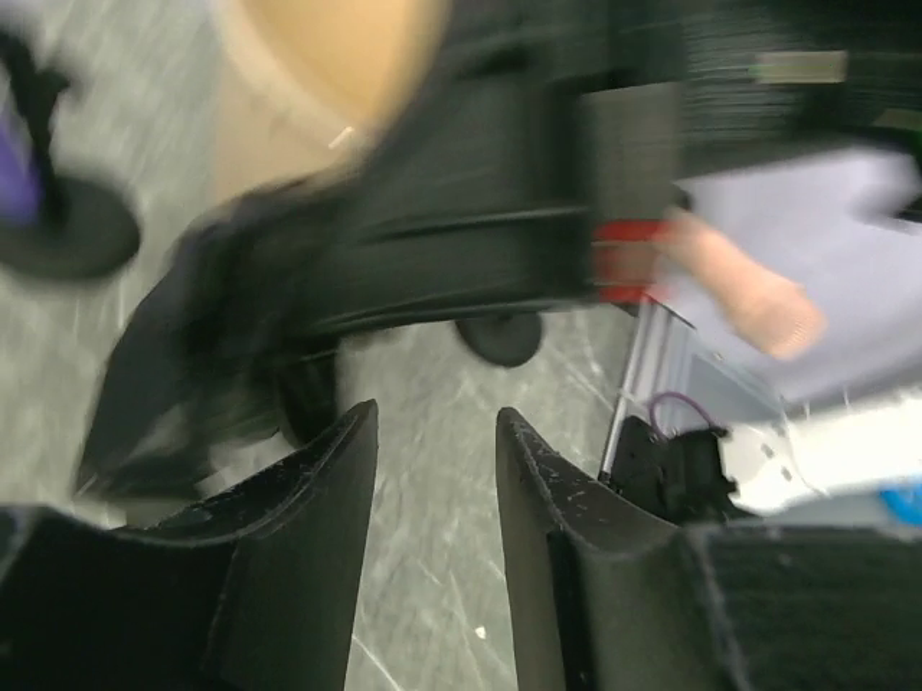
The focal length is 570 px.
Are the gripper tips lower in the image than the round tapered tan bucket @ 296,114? yes
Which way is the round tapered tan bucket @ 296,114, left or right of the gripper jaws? left
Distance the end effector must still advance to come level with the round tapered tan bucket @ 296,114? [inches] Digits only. 8.4
